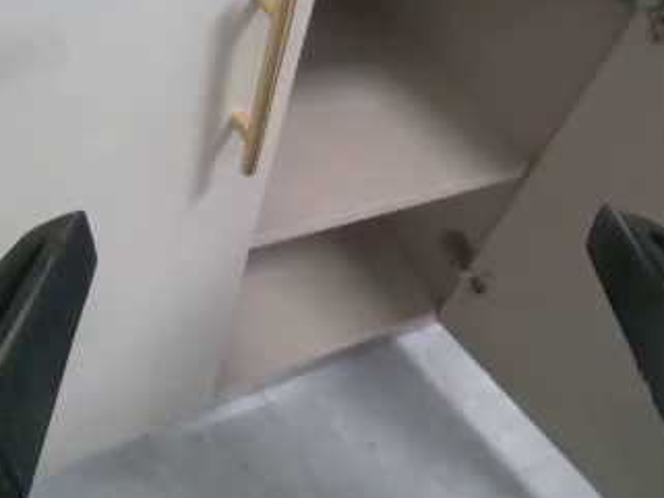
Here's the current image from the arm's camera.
How far is the surface at <354, 397> beyond the surface at <611, 408> as seen from the camera, in centimeters? Reply in plain English. -> Close to 17.6 centimetres.
i need the depth for the surface at <499, 160>
[centimeters] Reply in plain English. -> The depth is 81.0 centimetres.
i need the depth for the surface at <538, 153>
[centimeters] Reply in plain English. -> The surface at <538, 153> sits about 79.7 centimetres away.
